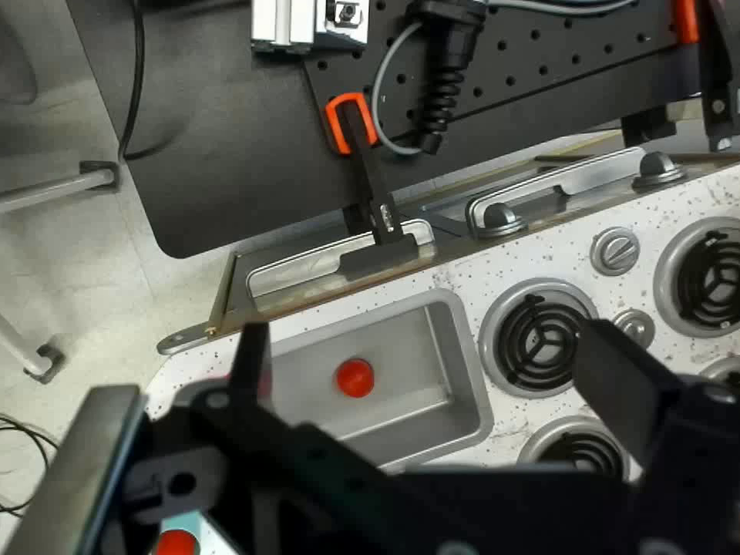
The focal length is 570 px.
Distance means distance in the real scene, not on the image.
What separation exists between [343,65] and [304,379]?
14.75 inches

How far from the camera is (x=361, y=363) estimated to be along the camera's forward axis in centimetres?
65.9

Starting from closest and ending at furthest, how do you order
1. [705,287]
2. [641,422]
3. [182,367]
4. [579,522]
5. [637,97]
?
[579,522], [641,422], [637,97], [182,367], [705,287]

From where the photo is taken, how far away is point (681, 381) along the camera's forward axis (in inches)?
5.18

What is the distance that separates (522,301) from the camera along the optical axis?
1.943 feet

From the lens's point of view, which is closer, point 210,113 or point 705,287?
point 210,113

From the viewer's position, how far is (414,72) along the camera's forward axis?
417mm

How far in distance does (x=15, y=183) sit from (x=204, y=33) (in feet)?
2.69

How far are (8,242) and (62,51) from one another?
376 millimetres

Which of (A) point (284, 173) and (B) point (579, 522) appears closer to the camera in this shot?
(B) point (579, 522)

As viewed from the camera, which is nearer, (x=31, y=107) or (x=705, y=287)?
(x=705, y=287)

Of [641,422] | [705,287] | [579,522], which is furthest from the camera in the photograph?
[705,287]

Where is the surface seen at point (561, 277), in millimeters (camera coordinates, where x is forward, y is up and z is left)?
(605, 0, -199)

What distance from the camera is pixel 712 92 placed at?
18.31 inches

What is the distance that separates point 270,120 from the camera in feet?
1.35

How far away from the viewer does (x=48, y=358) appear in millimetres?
1058

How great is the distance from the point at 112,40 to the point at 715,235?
1.973 feet

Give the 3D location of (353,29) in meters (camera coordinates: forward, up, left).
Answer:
(0.383, 0.168, 0.012)

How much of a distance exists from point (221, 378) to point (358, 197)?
258 millimetres

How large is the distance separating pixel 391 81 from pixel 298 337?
0.28m

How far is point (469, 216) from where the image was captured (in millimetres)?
677

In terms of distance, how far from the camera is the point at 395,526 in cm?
7.3

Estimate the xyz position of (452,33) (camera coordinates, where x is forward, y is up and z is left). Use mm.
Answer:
(392, 167, -56)
